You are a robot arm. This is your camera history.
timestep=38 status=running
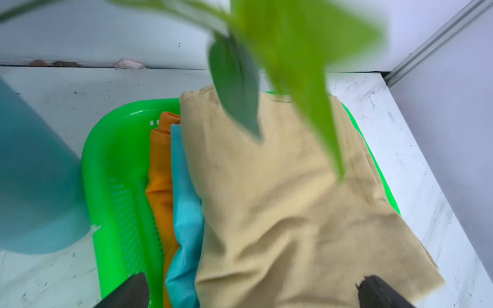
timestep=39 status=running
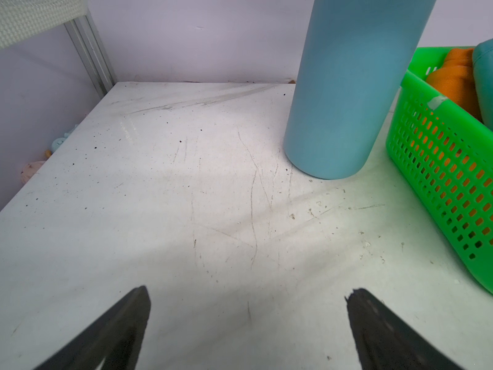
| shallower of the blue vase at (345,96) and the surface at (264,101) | blue vase at (345,96) |
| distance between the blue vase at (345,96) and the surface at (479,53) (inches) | 6.6 |
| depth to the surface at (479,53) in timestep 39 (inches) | 7.8 |
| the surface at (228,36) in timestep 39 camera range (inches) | 14.0 |
